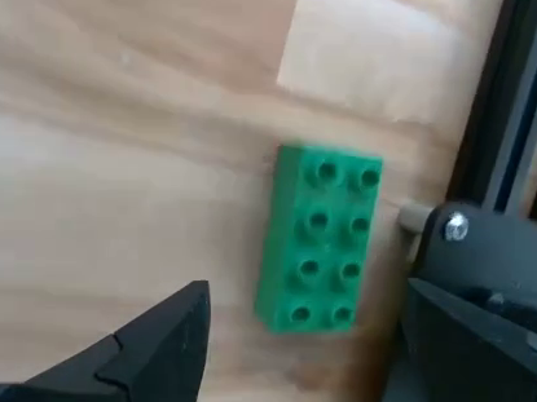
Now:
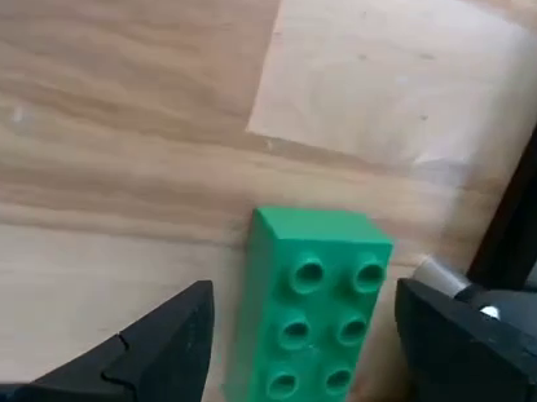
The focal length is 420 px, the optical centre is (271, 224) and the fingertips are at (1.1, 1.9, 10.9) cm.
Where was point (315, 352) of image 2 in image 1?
[329, 250]
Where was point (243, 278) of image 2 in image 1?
[271, 199]
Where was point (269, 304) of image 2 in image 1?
[301, 197]
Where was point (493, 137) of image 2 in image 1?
[444, 108]
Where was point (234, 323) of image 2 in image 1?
[265, 232]
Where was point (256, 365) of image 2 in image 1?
[291, 252]
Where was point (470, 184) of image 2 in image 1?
[433, 142]
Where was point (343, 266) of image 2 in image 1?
[350, 170]
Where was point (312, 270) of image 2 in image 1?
[329, 169]
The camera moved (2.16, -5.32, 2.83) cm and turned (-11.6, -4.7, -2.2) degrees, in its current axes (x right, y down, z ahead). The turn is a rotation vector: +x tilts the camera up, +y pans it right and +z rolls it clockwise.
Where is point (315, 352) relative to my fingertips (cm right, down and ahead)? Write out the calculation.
In image 1: (329, 250)
Lens distortion: small
Without the rotation = (329, 250) rotated by (11.6, 4.7, 2.2) degrees = (366, 167)
Shift in y = 167 - 352 = -185 px
Pixels from centre = 167 - 224 = -57 px
Depth = (focal length * move down - pixels from centre * move ahead) / shift = (420 * (-5.32) - (-57) * 2.83) / (-185) = (-2234.4 - (-161.31)) / (-185) = -2073.09 / (-185) = 11.2 cm
Right of the camera = (x - centre x) * depth / focal length = (315 - 271) * 11.2 / 420 = 1.2 cm
Down from the camera = (y - centre y) * depth / focal length = (352 - 224) * 11.2 / 420 = 3.4 cm
Offset = (right, down, depth) - fingertips = (1.2, 3.4, 11.2) - (1.1, 1.9, 10.9) = (0.1, 1.5, 0.3) cm
Between the fingers? maybe
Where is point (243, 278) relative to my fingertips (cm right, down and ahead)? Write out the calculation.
In image 1: (271, 199)
Lens distortion: small
Without the rotation = (271, 199) rotated by (11.6, 4.7, 2.2) degrees = (309, 112)
Shift in y = 112 - 278 = -166 px
Pixels from centre = 112 - 224 = -112 px
Depth = (focal length * move down - pixels from centre * move ahead) / shift = (420 * (-5.32) - (-112) * 2.83) / (-166) = (-2234.4 - (-316.96)) / (-166) = -1917.44 / (-166) = 11.6 cm
Right of the camera = (x - centre x) * depth / focal length = (243 - 271) * 11.6 / 420 = -0.8 cm
Down from the camera = (y - centre y) * depth / focal length = (278 - 224) * 11.6 / 420 = 1.5 cm
Offset = (right, down, depth) - fingertips = (-0.8, 1.5, 11.6) - (1.1, 1.9, 10.9) = (-1.9, -0.4, 0.7) cm
Between the fingers? maybe
